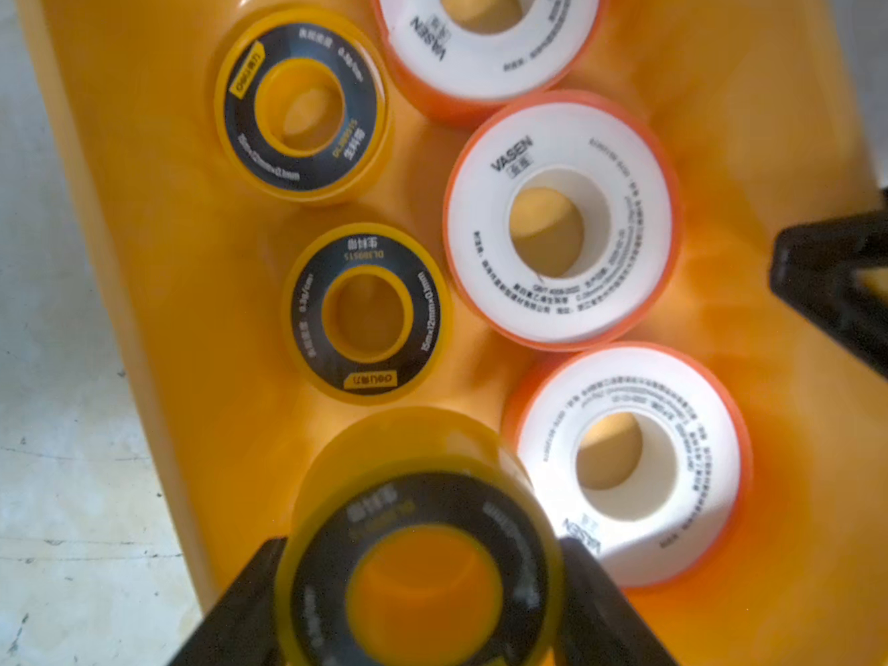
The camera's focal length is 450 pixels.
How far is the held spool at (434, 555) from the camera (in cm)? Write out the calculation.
Real size ~ 4.5 cm
Edges: (284, 553), (559, 558)
Size in the image = sqrt((559 - 284)**2 + (558 - 553)**2) = 275 px
Distance = focal length * real size / size in the image = 450 * 4.5 / 275 = 7.4 cm
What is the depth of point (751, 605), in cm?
11.7
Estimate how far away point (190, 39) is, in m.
0.147
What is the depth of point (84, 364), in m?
0.168
